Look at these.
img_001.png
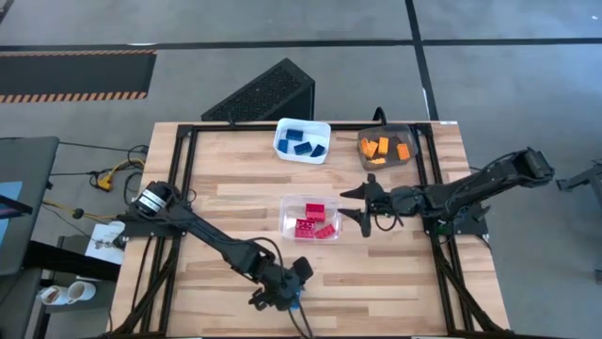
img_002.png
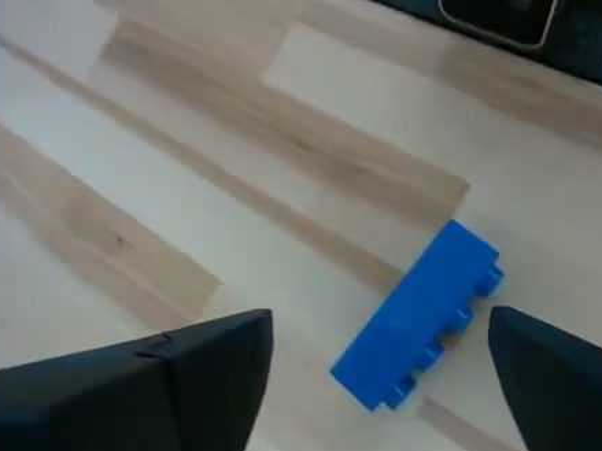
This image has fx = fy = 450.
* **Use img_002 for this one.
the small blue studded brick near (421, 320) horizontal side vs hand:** Right.
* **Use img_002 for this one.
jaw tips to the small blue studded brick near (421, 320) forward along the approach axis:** 32 millimeters.
